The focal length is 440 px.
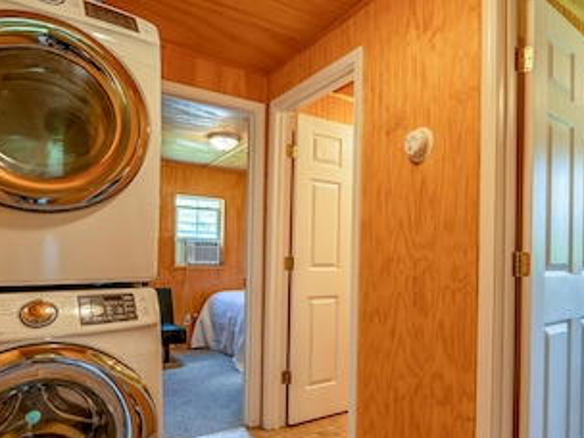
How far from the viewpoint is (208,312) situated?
17.9ft

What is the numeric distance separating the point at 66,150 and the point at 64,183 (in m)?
0.16

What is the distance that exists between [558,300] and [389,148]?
2.93 ft

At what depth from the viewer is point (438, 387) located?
1.48m

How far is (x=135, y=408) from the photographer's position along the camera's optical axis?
1.30 meters

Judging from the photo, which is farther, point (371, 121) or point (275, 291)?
point (275, 291)

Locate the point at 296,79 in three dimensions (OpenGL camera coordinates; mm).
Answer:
(68, 755, -2611)

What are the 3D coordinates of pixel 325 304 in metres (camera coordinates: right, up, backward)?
(0.25, -0.58, -2.86)

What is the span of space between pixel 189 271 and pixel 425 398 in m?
4.84

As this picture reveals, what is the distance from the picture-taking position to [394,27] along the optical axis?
1883 mm

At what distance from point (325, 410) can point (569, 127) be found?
2181 mm

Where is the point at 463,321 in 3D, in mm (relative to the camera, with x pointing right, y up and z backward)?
(607, -362, -1413)

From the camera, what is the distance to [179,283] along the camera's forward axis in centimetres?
598

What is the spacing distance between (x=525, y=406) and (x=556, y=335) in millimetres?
318

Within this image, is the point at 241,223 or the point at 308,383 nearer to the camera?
the point at 308,383

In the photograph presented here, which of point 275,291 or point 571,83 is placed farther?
point 275,291

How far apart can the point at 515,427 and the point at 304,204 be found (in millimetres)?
1820

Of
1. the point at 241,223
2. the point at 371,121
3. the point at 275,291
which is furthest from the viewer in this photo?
the point at 241,223

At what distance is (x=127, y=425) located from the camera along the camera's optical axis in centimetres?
130

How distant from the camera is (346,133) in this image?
3.05 m

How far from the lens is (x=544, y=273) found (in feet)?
4.62

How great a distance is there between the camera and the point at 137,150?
56.4 inches

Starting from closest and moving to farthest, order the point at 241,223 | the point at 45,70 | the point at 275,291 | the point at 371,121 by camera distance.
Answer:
1. the point at 45,70
2. the point at 371,121
3. the point at 275,291
4. the point at 241,223
